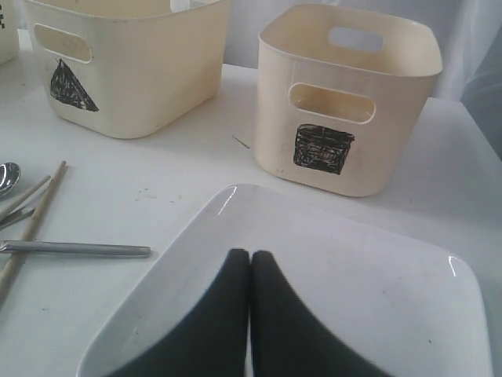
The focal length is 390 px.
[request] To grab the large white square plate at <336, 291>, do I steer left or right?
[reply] right
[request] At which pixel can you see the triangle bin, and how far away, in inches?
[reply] <132, 63>, 16.4 inches
